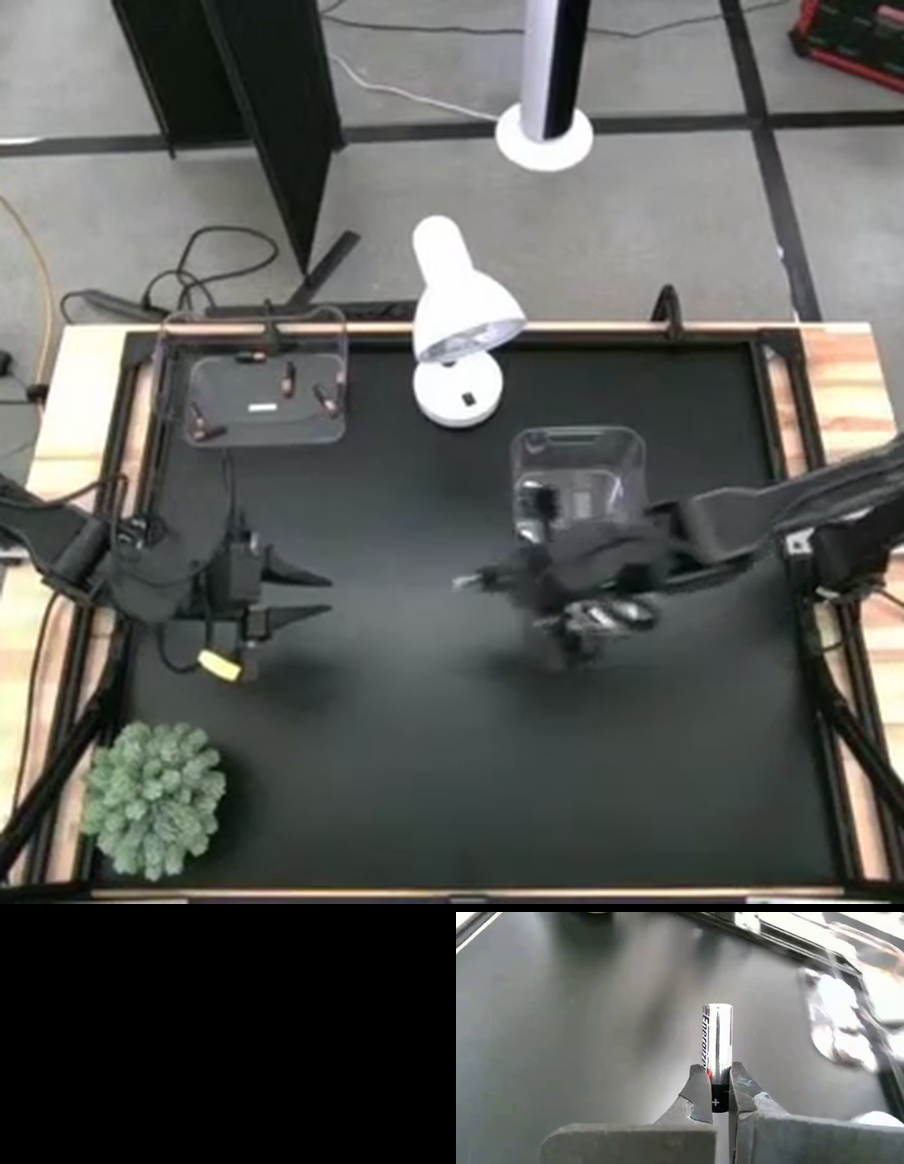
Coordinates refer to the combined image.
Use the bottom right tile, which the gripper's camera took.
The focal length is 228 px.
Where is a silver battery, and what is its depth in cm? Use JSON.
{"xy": [716, 1053], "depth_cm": 10.2}
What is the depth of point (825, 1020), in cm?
46.0
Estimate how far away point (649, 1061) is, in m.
0.307
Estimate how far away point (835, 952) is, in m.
0.603
